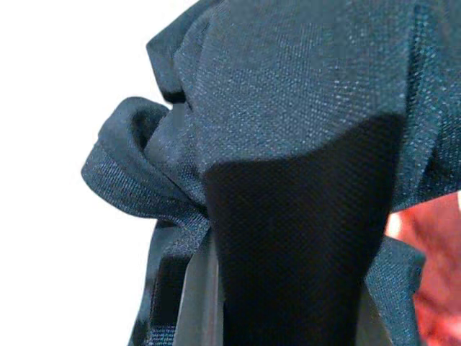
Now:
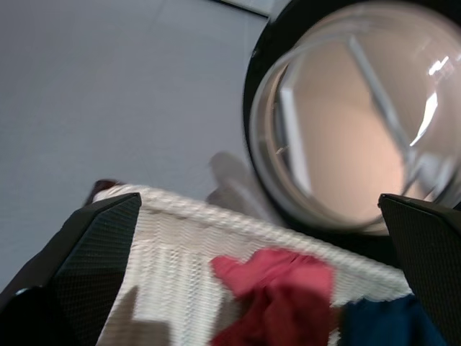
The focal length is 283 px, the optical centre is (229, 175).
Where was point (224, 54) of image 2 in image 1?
out of view
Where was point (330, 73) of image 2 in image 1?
out of view
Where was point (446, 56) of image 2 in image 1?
out of view
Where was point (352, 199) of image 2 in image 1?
out of view
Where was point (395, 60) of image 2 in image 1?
out of view
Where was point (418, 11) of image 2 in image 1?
out of view
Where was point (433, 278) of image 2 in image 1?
on the gripper
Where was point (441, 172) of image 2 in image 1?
out of view
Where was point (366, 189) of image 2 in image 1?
out of view
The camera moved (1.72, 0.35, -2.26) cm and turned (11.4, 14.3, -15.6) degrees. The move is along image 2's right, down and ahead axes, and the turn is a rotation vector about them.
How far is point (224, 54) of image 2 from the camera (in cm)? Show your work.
Same point in image 1: out of view, so can't triangulate
Depth ≈ 123.0 cm
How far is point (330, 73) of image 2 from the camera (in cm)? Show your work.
Same point in image 1: out of view, so can't triangulate
Depth ≈ 35.1 cm
